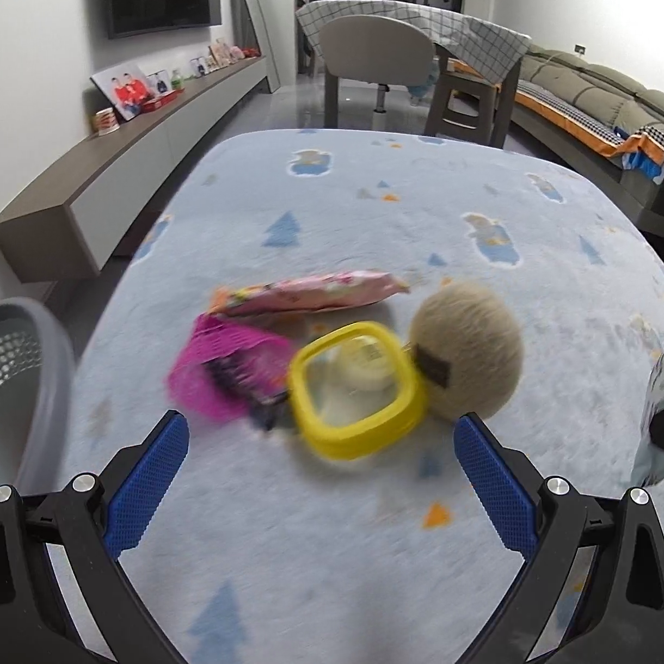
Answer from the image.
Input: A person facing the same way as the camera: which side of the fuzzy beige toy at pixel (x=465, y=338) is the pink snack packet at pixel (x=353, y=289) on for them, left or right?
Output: left
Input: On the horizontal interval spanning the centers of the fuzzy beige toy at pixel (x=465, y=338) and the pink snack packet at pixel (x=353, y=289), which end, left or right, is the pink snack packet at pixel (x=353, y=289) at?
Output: left
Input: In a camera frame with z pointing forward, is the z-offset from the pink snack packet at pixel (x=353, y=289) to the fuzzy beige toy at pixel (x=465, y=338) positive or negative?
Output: negative
